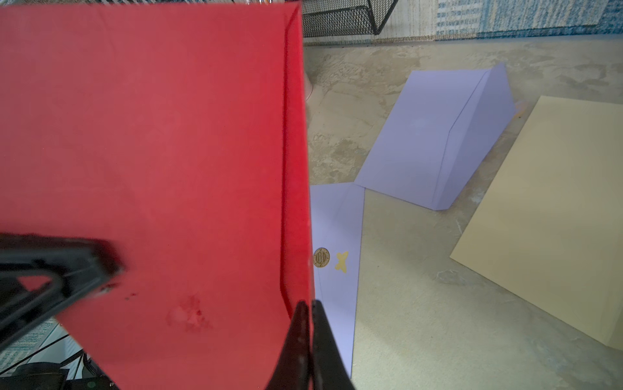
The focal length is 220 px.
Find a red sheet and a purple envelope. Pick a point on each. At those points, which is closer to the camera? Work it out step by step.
Red sheet: pixel (154, 147), depth ≈ 7.9 cm
Purple envelope: pixel (453, 111), depth ≈ 31.2 cm
Compare the depths: 7.9 < 31.2
Closer to the camera: red sheet
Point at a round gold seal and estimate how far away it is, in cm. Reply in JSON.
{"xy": [321, 255], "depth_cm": 30.0}
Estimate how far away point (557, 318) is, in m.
0.18
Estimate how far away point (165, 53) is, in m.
0.07
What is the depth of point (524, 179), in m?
0.24
